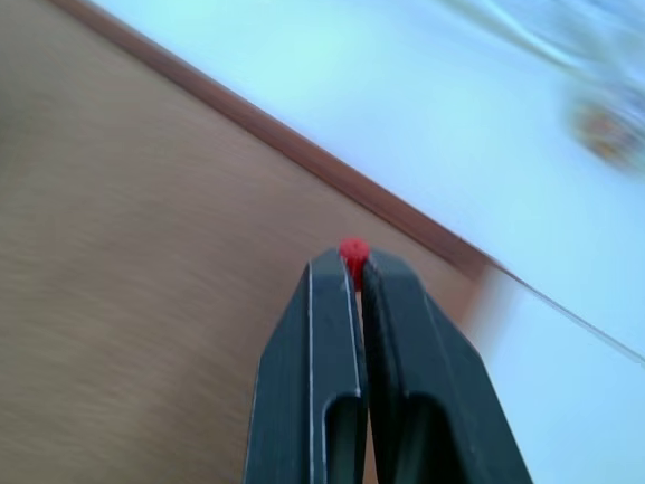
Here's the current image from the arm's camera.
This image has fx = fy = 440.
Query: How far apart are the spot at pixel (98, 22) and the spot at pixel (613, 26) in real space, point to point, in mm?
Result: approx. 388 millimeters
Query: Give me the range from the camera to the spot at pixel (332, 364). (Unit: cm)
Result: approx. 6.1 centimeters
